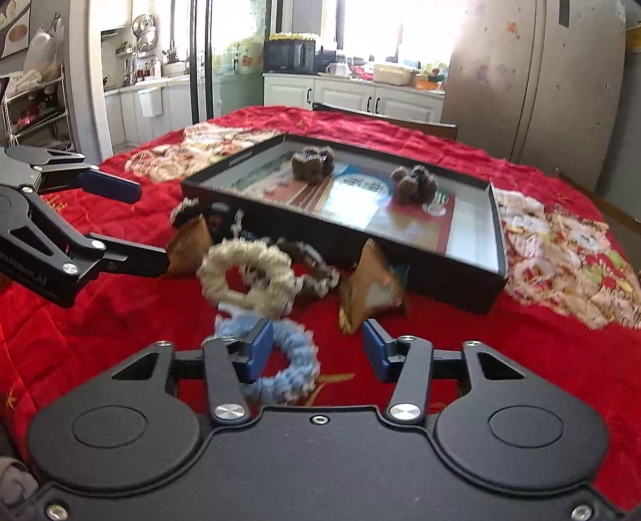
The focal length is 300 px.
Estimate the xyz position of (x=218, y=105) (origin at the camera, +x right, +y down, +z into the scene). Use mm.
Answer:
(-761, -1111, 1970)

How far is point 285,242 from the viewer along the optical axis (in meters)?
0.258

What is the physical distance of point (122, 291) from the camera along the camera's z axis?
0.208 meters

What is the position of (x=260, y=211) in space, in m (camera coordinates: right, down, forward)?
(-0.052, -0.037, 0.258)

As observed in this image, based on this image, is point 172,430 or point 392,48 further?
point 392,48

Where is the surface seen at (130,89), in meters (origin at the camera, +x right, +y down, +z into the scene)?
(-2.169, -1.883, 2.552)

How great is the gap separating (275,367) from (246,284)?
7.2 centimetres

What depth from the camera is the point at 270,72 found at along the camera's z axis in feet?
6.483

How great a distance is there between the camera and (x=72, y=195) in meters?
0.347

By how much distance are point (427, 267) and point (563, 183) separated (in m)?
0.596

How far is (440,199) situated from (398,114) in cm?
160.7

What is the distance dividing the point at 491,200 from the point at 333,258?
8.63 inches

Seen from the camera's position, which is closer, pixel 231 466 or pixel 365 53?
pixel 231 466

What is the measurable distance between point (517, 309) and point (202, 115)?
2174 mm

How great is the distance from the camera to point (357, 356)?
18.2cm

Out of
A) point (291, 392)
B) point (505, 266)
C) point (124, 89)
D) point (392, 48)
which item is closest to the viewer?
point (291, 392)

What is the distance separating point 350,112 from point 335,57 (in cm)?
148.3

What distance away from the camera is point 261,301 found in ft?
0.635

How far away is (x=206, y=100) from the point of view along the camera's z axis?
1.775 m

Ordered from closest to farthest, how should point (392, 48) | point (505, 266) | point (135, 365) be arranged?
point (135, 365) < point (505, 266) < point (392, 48)

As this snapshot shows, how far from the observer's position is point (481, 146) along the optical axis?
1.245m

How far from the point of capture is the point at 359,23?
1.854 meters

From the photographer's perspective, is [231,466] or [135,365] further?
[135,365]
